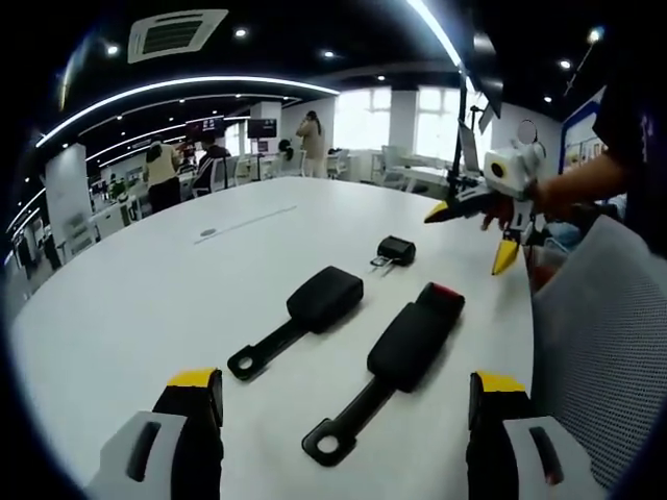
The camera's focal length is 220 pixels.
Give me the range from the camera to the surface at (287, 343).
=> about 19.1 centimetres
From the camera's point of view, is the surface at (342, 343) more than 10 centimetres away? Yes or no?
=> yes
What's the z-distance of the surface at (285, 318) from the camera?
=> about 22.2 centimetres
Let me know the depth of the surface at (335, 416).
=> about 13.5 centimetres
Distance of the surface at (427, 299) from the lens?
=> about 21.6 centimetres
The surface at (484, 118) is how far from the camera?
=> about 106.4 centimetres
